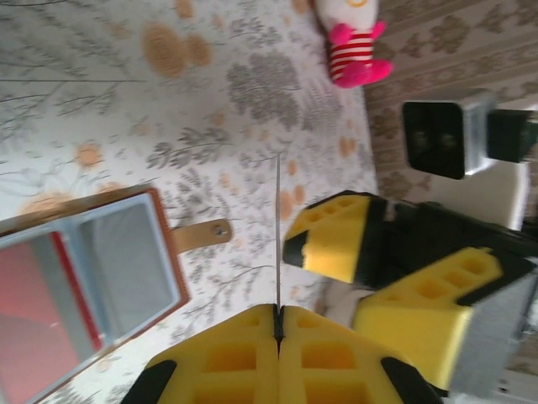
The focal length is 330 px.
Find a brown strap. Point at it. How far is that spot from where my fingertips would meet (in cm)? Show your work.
Where the fingertips would meet: at (278, 322), depth: about 9.4 cm
Brown strap: at (215, 231), depth: about 32.1 cm
Ahead = object depth - fingertip depth = 32.1 - 9.4 = 22.7 cm
Right of the fingertips: about -5.7 cm
Down from the fingertips: about -0.6 cm
Distance = sqrt(ahead^2 + right^2 + down^2) = sqrt(22.7^2 + (-5.7)^2 + (-0.6)^2) = 23.4 cm
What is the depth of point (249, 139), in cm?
37.3
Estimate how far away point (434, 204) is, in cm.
18.7
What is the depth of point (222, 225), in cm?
32.9
